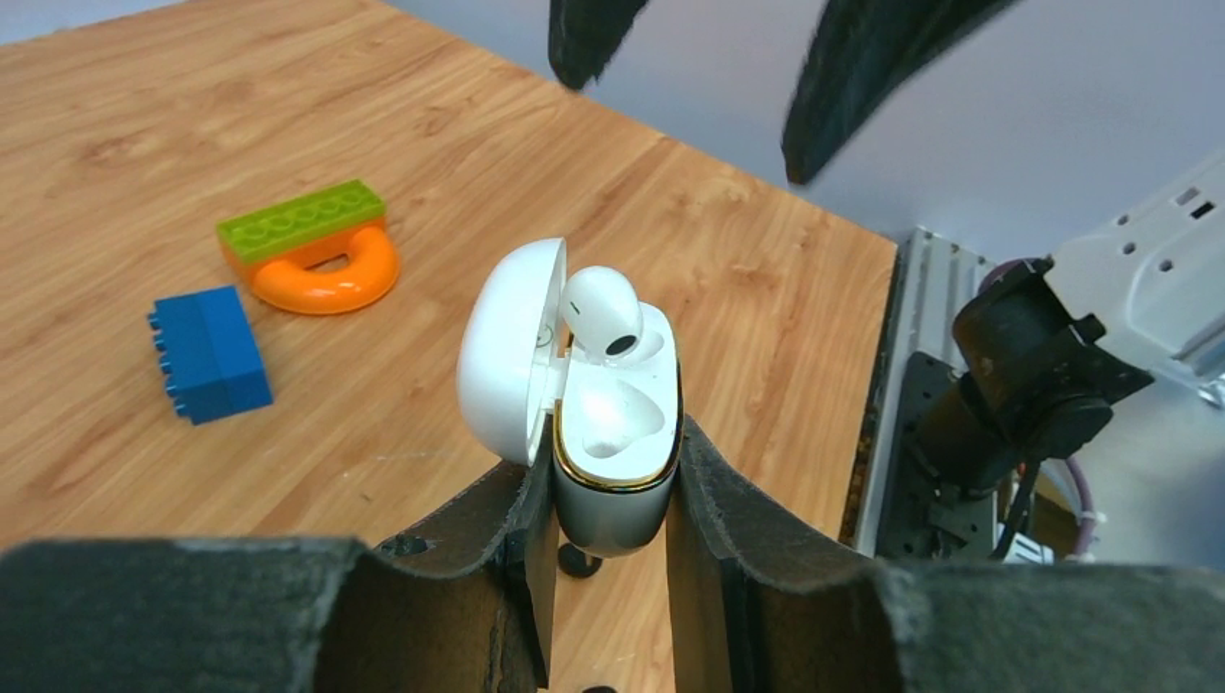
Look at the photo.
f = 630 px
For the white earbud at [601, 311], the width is 1.4 cm.
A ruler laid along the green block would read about 9.5 cm.
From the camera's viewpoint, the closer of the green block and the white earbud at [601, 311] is the white earbud.
